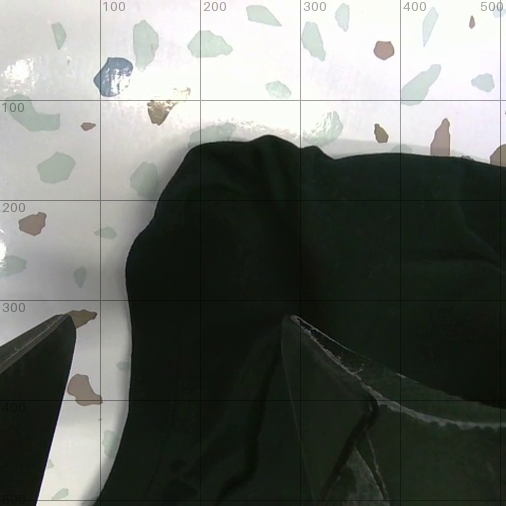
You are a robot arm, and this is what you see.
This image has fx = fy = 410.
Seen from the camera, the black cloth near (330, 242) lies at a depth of 17.4 centimeters.
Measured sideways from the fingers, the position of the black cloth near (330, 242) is 6.4 centimeters right.
